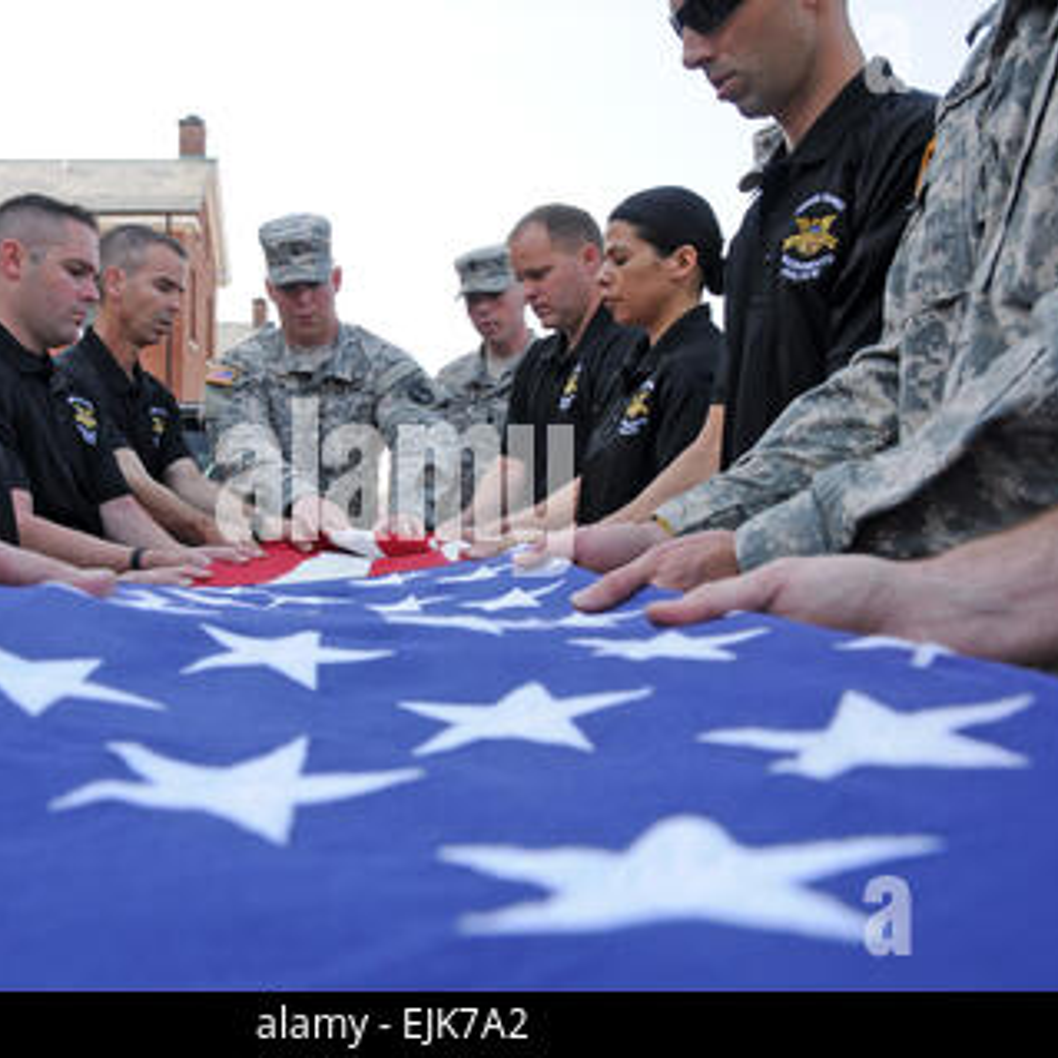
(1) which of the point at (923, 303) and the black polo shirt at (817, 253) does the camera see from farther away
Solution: the black polo shirt at (817, 253)
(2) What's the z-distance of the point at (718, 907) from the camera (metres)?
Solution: around 0.73 m
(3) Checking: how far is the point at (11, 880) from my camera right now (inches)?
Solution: around 29 in
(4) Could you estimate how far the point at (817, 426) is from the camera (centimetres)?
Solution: around 134 cm
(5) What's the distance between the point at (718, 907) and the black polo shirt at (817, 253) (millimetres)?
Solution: around 1011 mm
